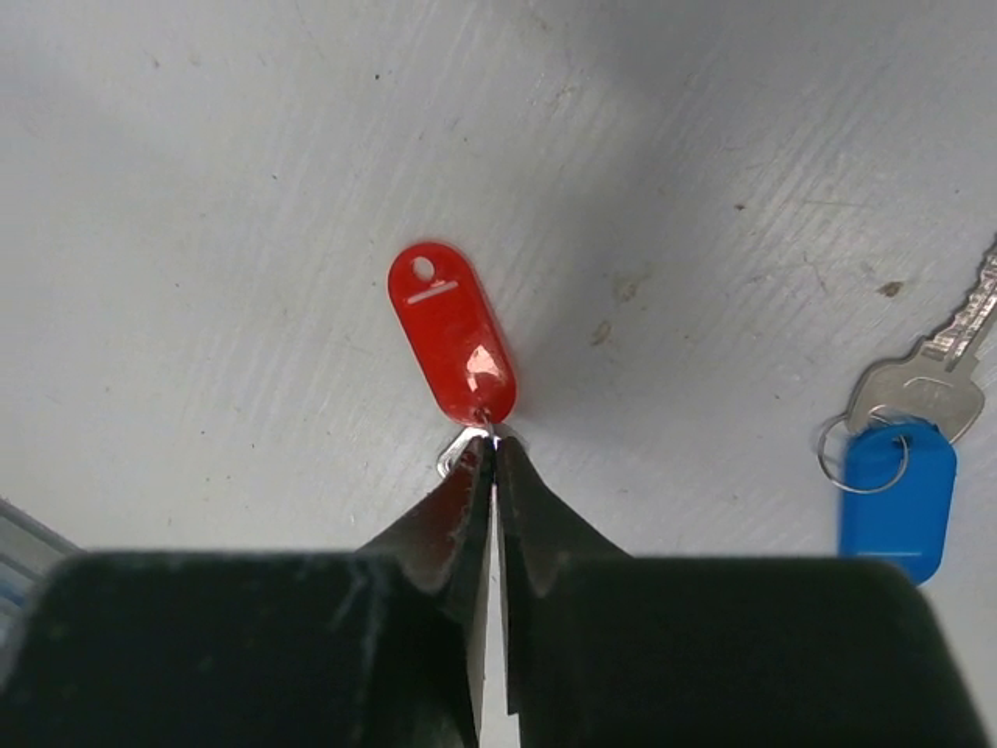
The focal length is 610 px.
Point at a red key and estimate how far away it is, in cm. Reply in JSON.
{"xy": [438, 296], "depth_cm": 14.6}
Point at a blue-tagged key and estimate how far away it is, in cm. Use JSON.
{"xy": [894, 525], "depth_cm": 14.1}
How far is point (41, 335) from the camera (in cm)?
18.8
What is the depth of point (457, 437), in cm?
16.5
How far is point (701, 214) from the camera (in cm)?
12.6
